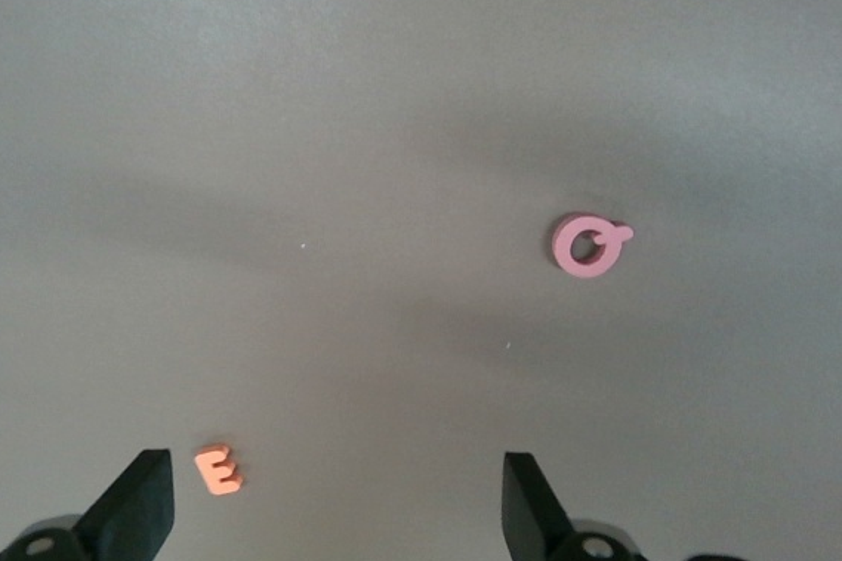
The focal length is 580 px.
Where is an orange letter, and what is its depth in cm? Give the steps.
Position in the image: (216, 469)
Edges: (201, 477), (236, 463)
Apparent size = sqrt((236 - 201)**2 + (477 - 463)**2) = 38 px
True size ~ 2.3 cm
Distance from the camera = focal length * true size / apparent size = 580 * 2.3 / 38 = 35.1 cm
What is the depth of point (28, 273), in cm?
33.6
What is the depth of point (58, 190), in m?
0.32
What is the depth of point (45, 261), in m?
0.33
